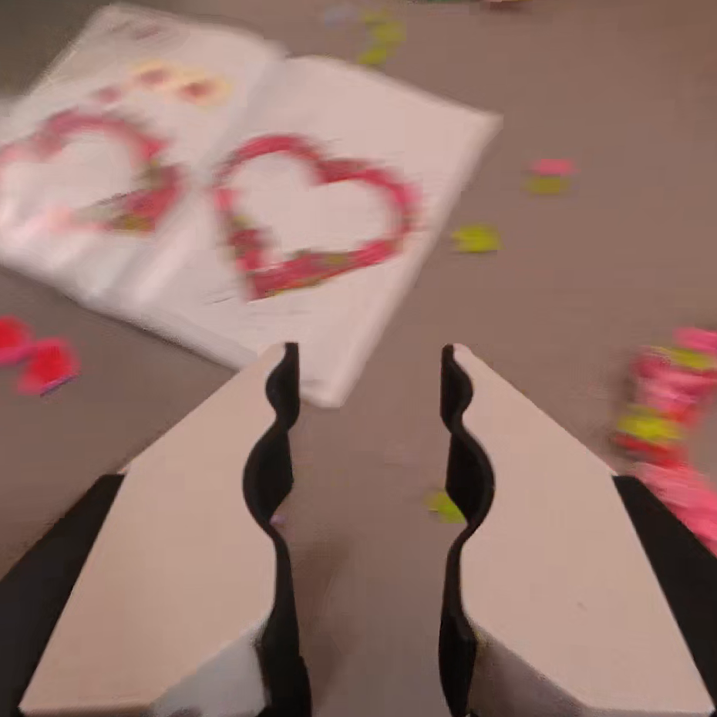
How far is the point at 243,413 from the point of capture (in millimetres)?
109

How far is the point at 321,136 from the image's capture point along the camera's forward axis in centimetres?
31.6

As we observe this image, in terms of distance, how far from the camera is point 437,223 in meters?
0.286

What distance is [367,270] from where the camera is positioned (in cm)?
27.9

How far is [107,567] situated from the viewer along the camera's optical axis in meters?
0.078

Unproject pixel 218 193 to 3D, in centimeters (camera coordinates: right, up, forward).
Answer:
(-6.7, 7.8, 30.8)

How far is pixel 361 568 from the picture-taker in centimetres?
22.0

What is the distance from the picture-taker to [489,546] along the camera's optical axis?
0.080 metres

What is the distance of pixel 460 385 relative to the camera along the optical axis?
119 mm

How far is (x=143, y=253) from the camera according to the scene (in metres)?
0.300
